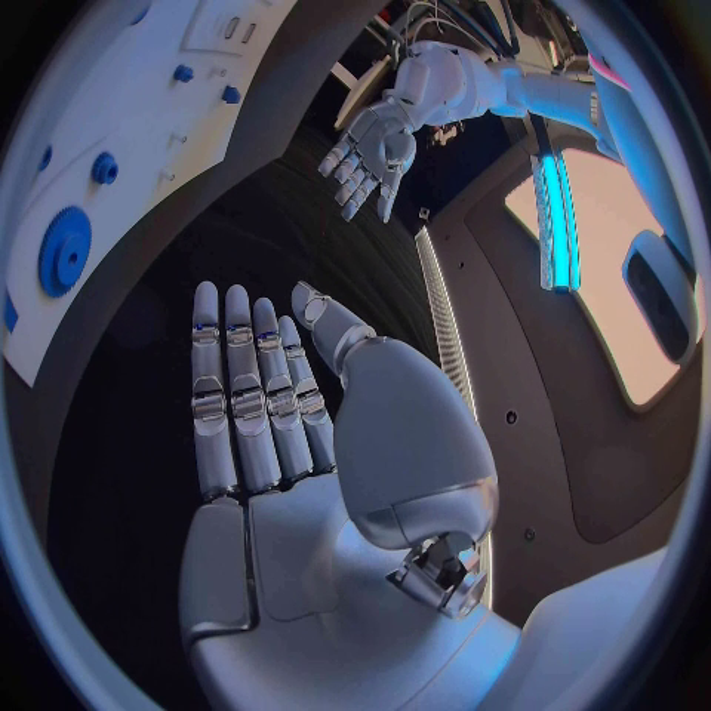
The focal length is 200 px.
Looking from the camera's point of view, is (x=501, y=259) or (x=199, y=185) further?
(x=501, y=259)

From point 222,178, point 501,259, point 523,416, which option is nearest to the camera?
point 222,178

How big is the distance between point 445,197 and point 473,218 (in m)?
0.735

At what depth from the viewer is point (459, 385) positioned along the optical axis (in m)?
1.357

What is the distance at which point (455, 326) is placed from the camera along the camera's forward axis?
1671mm

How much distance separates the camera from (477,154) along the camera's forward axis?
1.968m

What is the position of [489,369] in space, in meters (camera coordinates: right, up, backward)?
(1.053, -0.084, -1.290)

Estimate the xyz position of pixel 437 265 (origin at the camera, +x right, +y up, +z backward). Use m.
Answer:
(1.087, 0.890, -2.241)

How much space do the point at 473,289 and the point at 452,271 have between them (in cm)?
39.2

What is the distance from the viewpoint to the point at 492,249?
1.641 meters

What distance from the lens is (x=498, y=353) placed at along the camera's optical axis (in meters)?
1.275

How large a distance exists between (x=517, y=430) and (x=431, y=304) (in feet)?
4.415

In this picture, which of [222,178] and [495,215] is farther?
[495,215]

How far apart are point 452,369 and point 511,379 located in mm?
480

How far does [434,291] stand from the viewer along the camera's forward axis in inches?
81.65

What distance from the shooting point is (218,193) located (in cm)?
33.2

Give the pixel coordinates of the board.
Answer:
(147, 89)

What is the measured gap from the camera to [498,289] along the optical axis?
1.458 metres
